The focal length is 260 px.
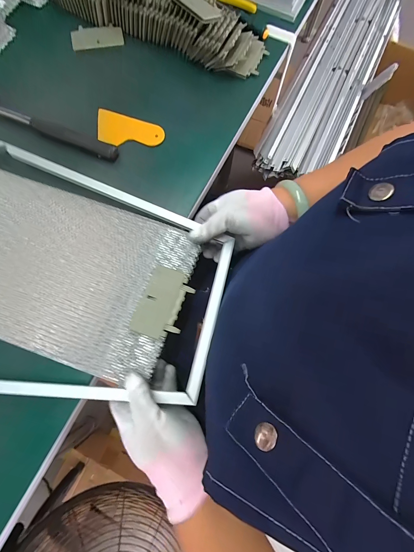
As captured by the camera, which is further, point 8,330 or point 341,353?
point 8,330

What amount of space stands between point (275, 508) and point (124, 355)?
0.212 meters

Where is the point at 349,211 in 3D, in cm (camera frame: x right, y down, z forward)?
(9.6, -4.3, 17.4)

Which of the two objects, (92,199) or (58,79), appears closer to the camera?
(92,199)

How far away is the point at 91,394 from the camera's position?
278 millimetres

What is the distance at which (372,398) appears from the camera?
131 millimetres

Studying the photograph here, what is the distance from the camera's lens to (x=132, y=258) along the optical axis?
13.25 inches

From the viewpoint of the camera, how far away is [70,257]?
338mm

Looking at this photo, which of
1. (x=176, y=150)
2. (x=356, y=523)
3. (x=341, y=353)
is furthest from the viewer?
(x=176, y=150)

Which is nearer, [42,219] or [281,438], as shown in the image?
[281,438]

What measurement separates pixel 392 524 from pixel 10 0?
809mm

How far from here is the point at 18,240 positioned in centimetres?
34.5

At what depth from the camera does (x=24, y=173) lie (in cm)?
36.3

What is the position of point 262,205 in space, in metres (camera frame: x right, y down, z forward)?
(0.065, -0.084, 0.304)

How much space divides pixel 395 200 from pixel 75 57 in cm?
54.0

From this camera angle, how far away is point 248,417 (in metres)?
0.160

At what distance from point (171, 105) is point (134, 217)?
0.675 feet

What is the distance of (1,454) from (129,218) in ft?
1.641

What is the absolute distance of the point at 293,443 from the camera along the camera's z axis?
141mm

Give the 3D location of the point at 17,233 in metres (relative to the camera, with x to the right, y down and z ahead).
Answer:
(-0.254, -0.057, 0.347)

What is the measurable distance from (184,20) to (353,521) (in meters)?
0.596

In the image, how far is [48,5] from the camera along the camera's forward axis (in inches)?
18.31

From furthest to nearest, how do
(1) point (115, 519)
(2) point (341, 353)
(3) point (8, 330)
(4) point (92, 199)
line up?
(1) point (115, 519) → (4) point (92, 199) → (3) point (8, 330) → (2) point (341, 353)
